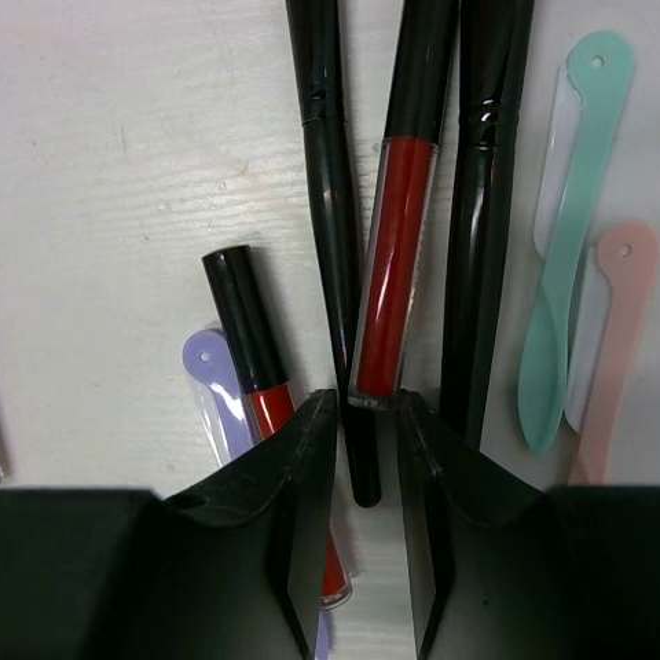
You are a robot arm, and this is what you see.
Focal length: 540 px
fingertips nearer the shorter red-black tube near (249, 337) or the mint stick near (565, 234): The shorter red-black tube
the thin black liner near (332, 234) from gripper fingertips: 4.7 centimeters
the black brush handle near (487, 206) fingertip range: 6.1 centimeters
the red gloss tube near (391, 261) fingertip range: 4.2 centimeters
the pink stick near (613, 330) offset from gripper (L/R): 6.4 centimeters to the right
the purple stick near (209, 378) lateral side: Left
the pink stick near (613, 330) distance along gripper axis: 0.9 centimeters
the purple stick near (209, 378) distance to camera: 15.6 centimeters
